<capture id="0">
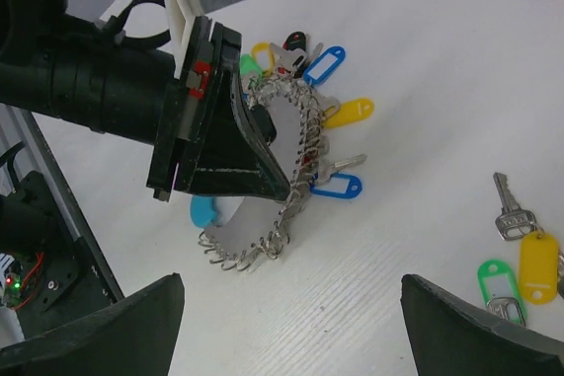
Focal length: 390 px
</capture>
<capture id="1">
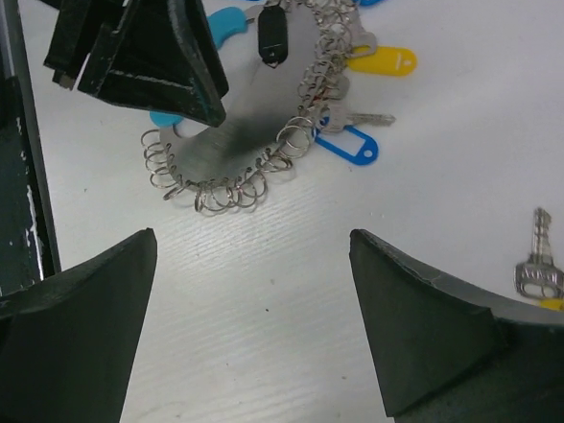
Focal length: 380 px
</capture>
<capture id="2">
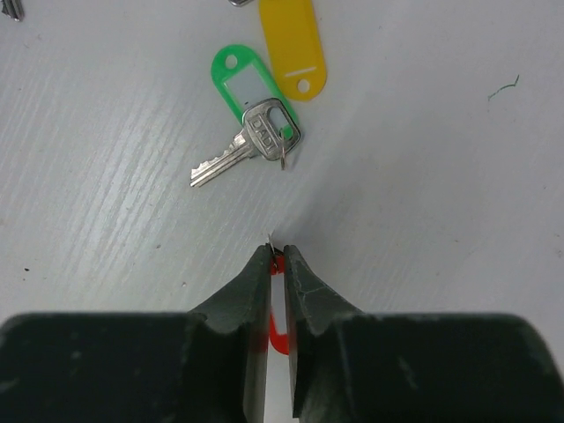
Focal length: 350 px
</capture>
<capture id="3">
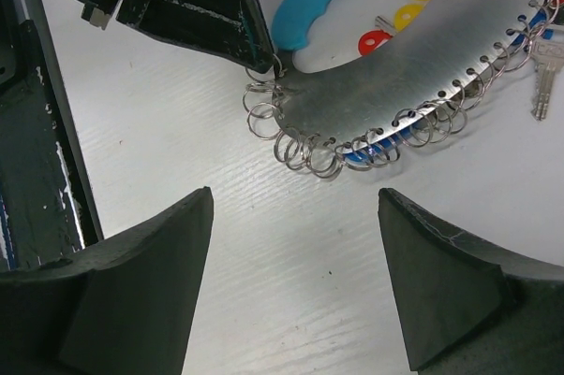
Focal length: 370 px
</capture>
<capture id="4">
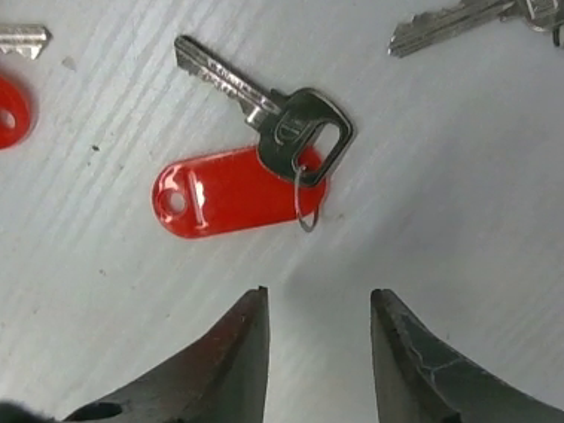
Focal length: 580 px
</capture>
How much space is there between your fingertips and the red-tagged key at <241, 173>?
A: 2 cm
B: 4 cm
B
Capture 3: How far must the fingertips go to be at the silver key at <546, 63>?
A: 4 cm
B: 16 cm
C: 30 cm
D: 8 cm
B
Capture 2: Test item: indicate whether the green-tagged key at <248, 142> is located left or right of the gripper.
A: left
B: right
A
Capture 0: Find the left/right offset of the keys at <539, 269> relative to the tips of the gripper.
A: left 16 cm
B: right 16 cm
B
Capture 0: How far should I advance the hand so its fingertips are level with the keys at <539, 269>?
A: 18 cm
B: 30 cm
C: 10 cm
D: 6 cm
D
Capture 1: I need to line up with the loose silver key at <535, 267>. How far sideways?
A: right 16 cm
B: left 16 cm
A
